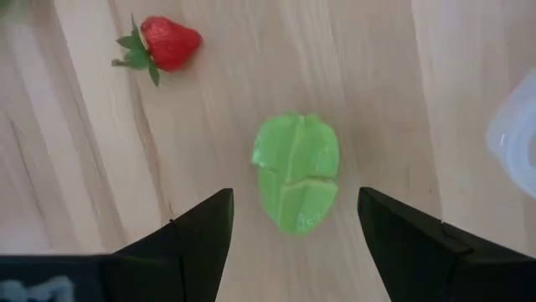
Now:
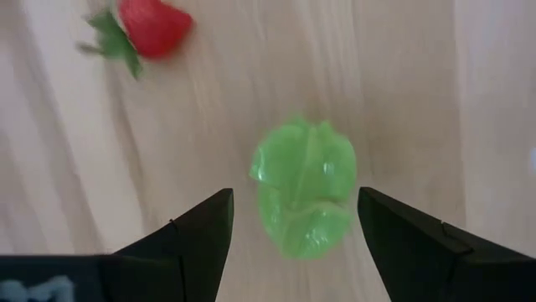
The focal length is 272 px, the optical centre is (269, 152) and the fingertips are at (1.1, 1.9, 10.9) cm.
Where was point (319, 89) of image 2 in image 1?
[307, 88]
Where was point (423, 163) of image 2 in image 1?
[398, 150]
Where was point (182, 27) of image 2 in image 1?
[192, 44]
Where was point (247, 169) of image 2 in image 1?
[248, 158]
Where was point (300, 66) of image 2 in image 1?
[290, 70]
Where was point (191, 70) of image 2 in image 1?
[200, 77]
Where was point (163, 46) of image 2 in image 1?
[177, 60]
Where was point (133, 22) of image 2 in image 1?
[153, 40]
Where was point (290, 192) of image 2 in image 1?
[284, 172]
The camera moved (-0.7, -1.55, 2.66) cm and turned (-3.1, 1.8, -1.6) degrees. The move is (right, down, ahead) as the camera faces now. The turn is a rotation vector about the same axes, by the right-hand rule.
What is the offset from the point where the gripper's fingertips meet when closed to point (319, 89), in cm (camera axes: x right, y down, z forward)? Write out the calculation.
Same point in image 1: (307, 88)
Lens distortion: small
Without the rotation = (307, 88) rotated by (3.1, -1.8, 1.6) degrees = (301, 74)
Shift in x = 301 - 319 = -18 px
Pixels from centre = 301 - 269 = 32 px
Depth = (focal length × move right - pixels from centre × move ahead) / shift = (272 × (-0.7) - 32 × 2.66) / (-18) = (-190.4 - 85.12) / (-18) = -275.52 / (-18) = 15.3 cm
Right of the camera = (x - centre x) × depth / focal length = (319 - 269) × 15.3 / 272 = 2.8 cm
Down from the camera = (y - centre y) × depth / focal length = (89 - 152) × 15.3 / 272 = -3.5 cm
Offset = (right, down, depth) - fingertips = (2.8, -3.5, 15.3) - (1.1, 1.9, 10.9) = (1.7, -5.4, 4.4) cm
Between the fingers? no
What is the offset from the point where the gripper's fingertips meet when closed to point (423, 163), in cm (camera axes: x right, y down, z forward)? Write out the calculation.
Same point in image 1: (398, 150)
Lens distortion: small
Without the rotation = (398, 150) rotated by (3.1, -1.8, 1.6) degrees = (388, 139)
Shift in x = 388 - 423 = -35 px
Pixels from centre = 388 - 269 = 119 px
Depth = (focal length × move right - pixels from centre × move ahead) / shift = (272 × (-0.7) - 119 × 2.66) / (-35) = (-190.4 - 316.54) / (-35) = -506.94 / (-35) = 14.5 cm
Right of the camera = (x - centre x) × depth / focal length = (423 - 269) × 14.5 / 272 = 8.2 cm
Down from the camera = (y - centre y) × depth / focal length = (163 - 152) × 14.5 / 272 = 0.6 cm
Offset = (right, down, depth) - fingertips = (8.2, 0.6, 14.5) - (1.1, 1.9, 10.9) = (7.1, -1.3, 3.6) cm
Between the fingers? no
